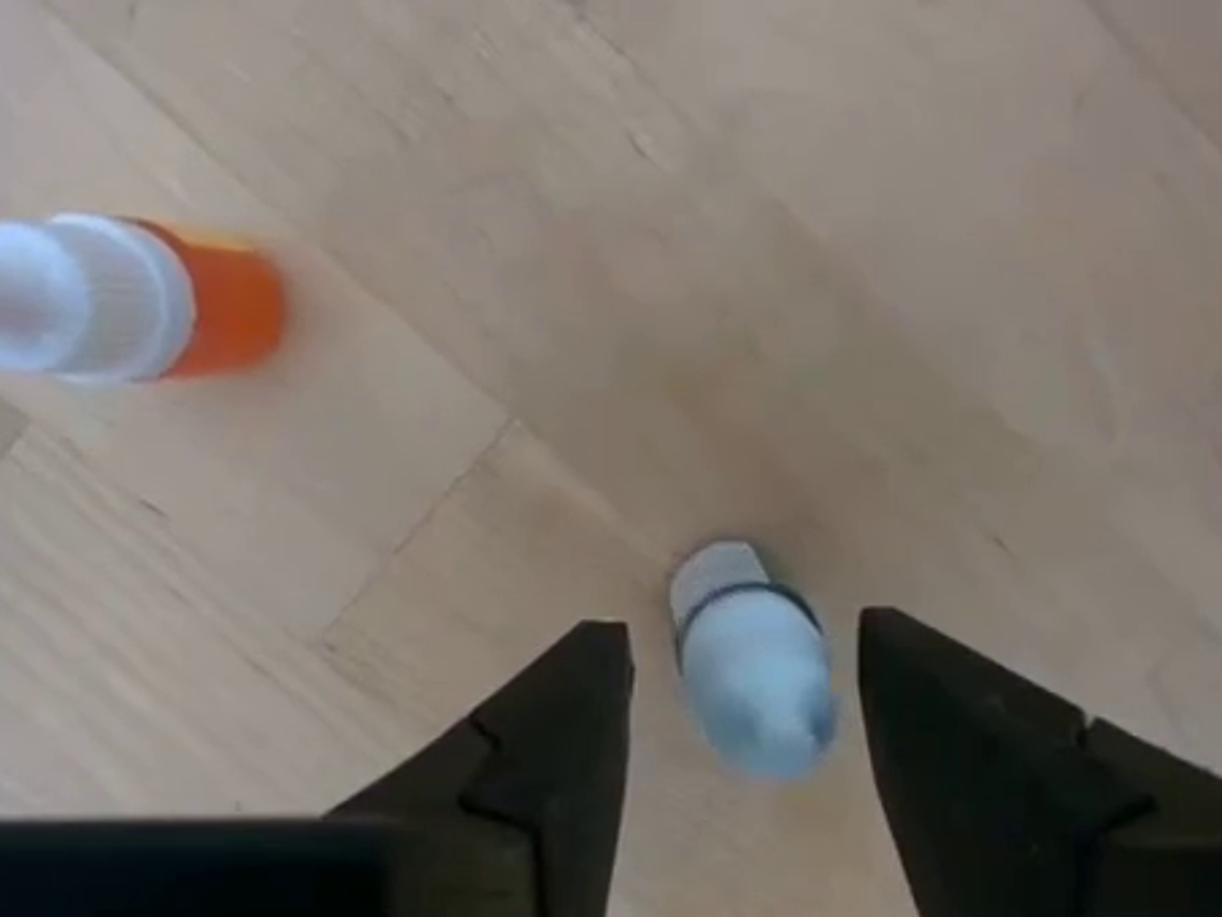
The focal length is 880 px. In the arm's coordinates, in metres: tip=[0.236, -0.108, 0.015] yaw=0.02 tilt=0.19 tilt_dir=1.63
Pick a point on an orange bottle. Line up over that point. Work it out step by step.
Orange bottle: at (104, 301)
Spot straight below the gripper: (744, 640)
Error right in the picture ~ -0.066 m
Error up in the picture ~ 0.040 m
Picture right, in the arm's axes = (cos(yaw), sin(yaw)) = (cos(0.02), sin(0.02)) = (1.000, 0.020)
Picture up, in the arm's axes = (-sin(yaw), cos(yaw)) = (-0.020, 1.000)
Move = error right * picture right + error up * picture up = -0.066 * (1.000, 0.020) + 0.040 * (-0.020, 1.000) = (-0.067, 0.039) m
Target = tip + move = (0.236, -0.108) + (-0.067, 0.039) = (0.169, -0.069) m
Length of the move = sqrt((-0.067)**2 + 0.039**2) = 0.078 m
Already lined up (within 0.02 m)? 0.078 >= 0.02, so no
